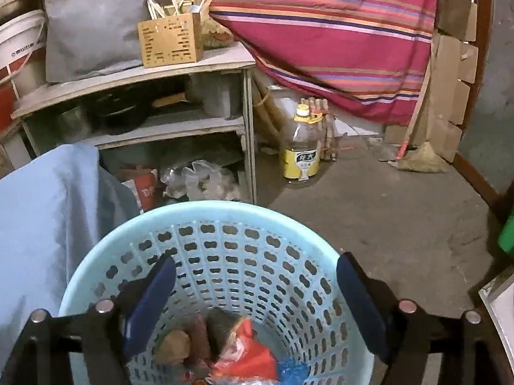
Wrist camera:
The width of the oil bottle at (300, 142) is 0.15m.
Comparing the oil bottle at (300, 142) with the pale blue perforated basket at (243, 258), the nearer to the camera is the pale blue perforated basket.
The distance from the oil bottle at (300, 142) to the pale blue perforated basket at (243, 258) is 0.72m.
